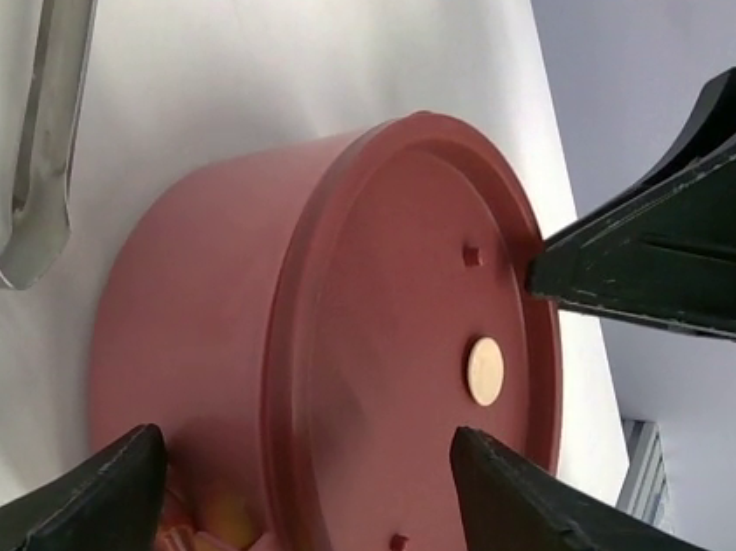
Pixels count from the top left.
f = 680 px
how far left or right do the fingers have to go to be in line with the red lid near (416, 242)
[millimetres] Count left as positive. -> -26
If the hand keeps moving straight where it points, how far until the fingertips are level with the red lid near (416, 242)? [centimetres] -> 5.4
